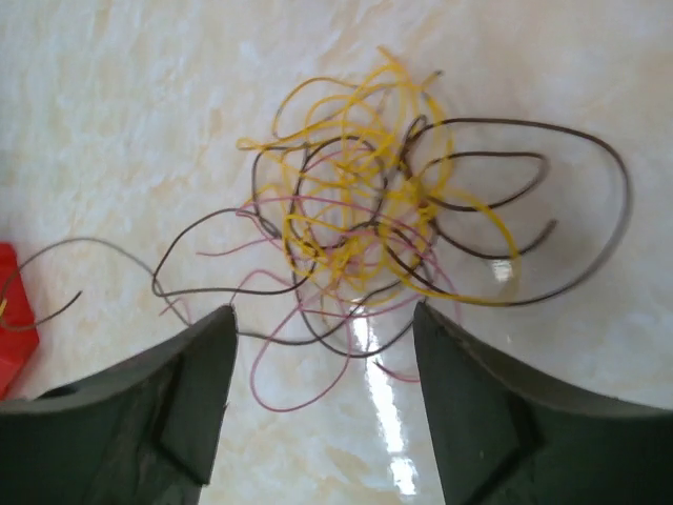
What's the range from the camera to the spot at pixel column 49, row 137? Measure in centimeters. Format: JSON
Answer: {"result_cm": 44.4}
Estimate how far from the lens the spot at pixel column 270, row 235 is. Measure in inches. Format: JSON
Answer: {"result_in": 10.2}
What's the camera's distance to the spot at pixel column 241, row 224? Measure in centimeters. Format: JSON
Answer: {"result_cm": 27.4}
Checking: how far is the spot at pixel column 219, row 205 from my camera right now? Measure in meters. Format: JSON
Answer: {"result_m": 0.287}
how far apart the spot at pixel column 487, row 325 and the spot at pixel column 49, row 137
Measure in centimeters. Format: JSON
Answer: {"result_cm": 48.8}
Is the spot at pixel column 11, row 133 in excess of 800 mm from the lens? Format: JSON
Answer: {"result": false}
